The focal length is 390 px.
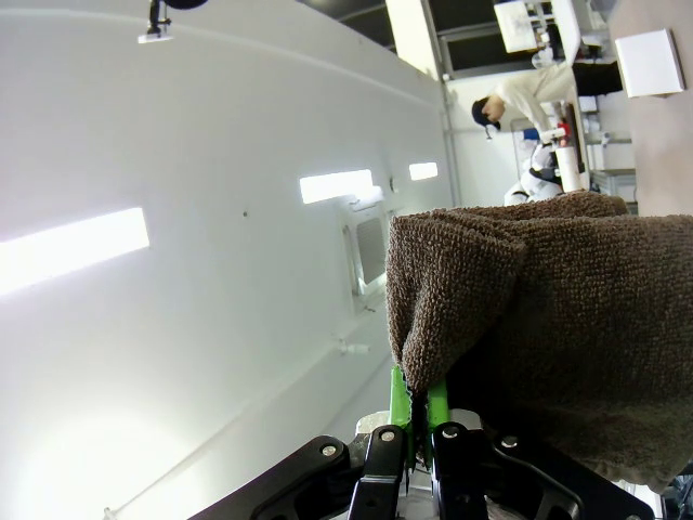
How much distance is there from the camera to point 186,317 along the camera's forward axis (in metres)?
1.745

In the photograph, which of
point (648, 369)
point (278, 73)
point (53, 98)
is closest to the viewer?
point (648, 369)

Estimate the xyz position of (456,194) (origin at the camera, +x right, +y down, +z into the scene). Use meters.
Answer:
(1.662, -1.105, 5.436)

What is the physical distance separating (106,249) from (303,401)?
5.040 feet

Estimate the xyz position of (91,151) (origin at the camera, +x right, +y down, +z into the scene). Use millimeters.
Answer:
(-1000, -483, 1318)

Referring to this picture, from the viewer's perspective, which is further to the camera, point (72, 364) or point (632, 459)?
point (72, 364)

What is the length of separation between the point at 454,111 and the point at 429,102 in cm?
62.3

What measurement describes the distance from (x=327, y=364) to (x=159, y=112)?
1881 millimetres

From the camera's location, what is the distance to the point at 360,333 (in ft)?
9.936

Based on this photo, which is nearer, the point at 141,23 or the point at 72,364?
the point at 72,364

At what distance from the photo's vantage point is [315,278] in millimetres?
2641

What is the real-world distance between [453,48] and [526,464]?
6.219 m

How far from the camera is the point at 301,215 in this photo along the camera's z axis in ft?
8.299

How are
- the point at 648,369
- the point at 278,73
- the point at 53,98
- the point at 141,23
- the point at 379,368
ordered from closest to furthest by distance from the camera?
the point at 648,369 < the point at 53,98 < the point at 141,23 < the point at 278,73 < the point at 379,368

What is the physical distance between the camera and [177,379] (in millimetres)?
1667

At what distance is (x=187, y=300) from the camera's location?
69.12 inches

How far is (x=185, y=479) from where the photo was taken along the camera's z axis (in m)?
1.620

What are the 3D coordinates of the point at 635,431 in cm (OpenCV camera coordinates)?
(10.5, 5.7, 10.4)

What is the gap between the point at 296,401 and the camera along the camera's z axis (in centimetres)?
234.8

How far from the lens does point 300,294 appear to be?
2496 mm

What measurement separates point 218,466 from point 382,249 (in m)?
2.306

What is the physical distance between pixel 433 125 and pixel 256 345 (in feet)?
13.184
